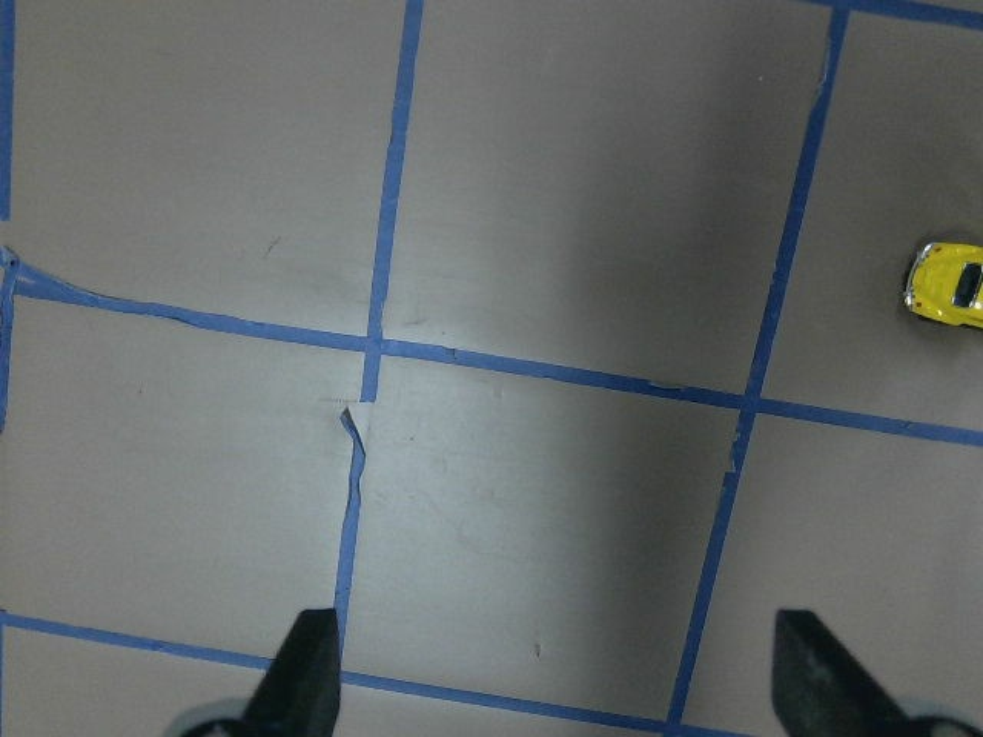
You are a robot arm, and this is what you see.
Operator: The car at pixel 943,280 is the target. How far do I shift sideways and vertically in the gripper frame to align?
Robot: 24.7 cm right, 8.3 cm up.
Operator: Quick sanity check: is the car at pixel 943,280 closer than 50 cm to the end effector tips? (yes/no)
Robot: Yes.
